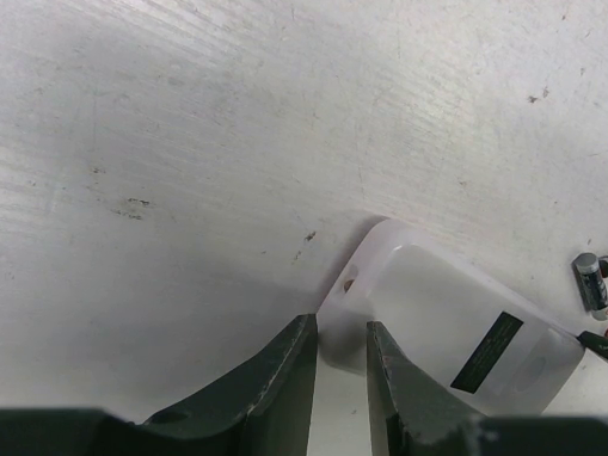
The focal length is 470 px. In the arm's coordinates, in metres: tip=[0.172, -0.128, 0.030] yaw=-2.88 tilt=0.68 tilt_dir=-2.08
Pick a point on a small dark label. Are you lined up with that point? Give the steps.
Small dark label: pixel (484, 358)
Going straight down, the gripper lands at: (337, 326)
Offset right in the image: about 0.062 m
Offset up in the image: about -0.030 m
Image right, in the arm's axes = (cos(yaw), sin(yaw)) = (cos(-2.88), sin(-2.88)) = (-0.966, -0.259)
Image up, in the arm's axes = (-sin(yaw), cos(yaw)) = (0.259, -0.966)
Move = offset right * image right + offset up * image up = 0.062 * (-0.966, -0.259) + (-0.030) * (0.259, -0.966) = (-0.068, 0.013) m
New position = tip + move = (0.172, -0.128) + (-0.068, 0.013) = (0.104, -0.115) m
Length of the move = sqrt((-0.068)^2 + 0.013^2) = 0.069 m
Lined up (within 0.02 m)? 0.069 >= 0.02, so no
